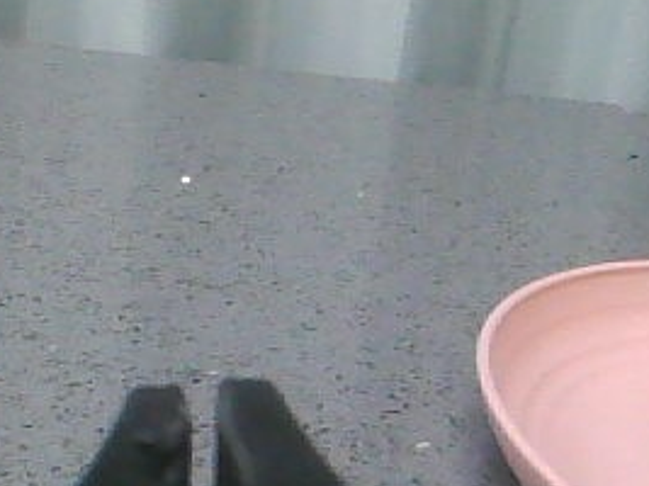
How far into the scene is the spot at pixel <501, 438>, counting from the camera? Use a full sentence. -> Relative to the camera, the spot at pixel <501, 438> sits at a depth of 11.1 inches.
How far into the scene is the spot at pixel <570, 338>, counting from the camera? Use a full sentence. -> Relative to the camera, the spot at pixel <570, 338> sits at a depth of 14.2 inches.
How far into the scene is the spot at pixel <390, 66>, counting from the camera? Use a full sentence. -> Relative to the camera, the spot at pixel <390, 66> sits at a depth of 26.8 inches.
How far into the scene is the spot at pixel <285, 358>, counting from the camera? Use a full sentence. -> Relative to the camera, the spot at pixel <285, 358> sits at a depth of 14.1 inches.
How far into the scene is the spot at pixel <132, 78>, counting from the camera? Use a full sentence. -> Relative to the camera, the spot at pixel <132, 78> sits at a depth of 24.7 inches.
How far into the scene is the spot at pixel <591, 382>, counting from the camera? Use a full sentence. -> Relative to the camera, the spot at pixel <591, 382> sits at a depth of 13.9 inches.
